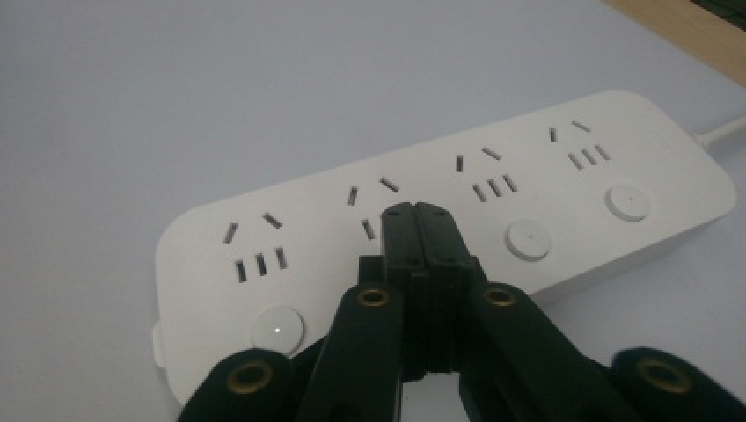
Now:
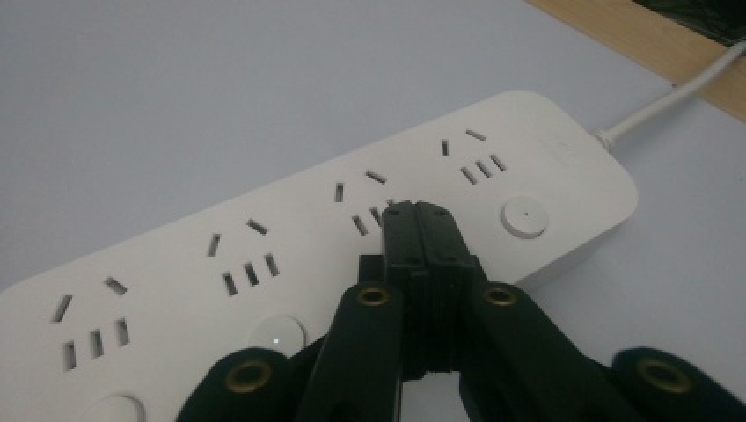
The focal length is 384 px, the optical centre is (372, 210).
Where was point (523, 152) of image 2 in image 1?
[625, 145]
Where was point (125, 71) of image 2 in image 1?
[242, 44]
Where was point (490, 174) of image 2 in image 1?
[595, 162]
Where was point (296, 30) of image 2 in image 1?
[395, 20]
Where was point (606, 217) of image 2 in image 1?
[705, 210]
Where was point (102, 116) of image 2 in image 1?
[225, 83]
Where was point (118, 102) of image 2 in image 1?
[238, 71]
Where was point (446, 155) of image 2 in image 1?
[554, 141]
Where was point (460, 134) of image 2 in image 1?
[566, 124]
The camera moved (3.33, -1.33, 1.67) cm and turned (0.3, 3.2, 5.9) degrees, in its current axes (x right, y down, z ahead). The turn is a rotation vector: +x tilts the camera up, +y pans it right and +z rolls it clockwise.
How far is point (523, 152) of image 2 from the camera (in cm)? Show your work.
Match in image 1: (625, 145)
Lens distortion: small
With the camera's turn undone = (625, 145) rotated by (-0.3, -3.2, -5.9) degrees = (588, 126)
Shift in x = 588 - 523 = 65 px
Pixels from centre = 588 - 372 = 216 px
Depth = (focal length · move right - pixels from centre · move ahead) / shift = (384 · 3.33 - 216 · 1.67) / 65 = (1278.72 - 360.72) / 65 = 918 / 65 = 14.1 cm
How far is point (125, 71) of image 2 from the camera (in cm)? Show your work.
Match in image 1: (242, 44)
Lens distortion: small
With the camera's turn undone = (242, 44) rotated by (-0.3, -3.2, -5.9) degrees = (201, 58)
Shift in x = 201 - 125 = 76 px
Pixels from centre = 201 - 372 = -171 px
Depth = (focal length · move right - pixels from centre · move ahead) / shift = (384 · 3.33 - (-171) · 1.67) / 76 = (1278.72 - (-285.57)) / 76 = 1564.29 / 76 = 20.6 cm
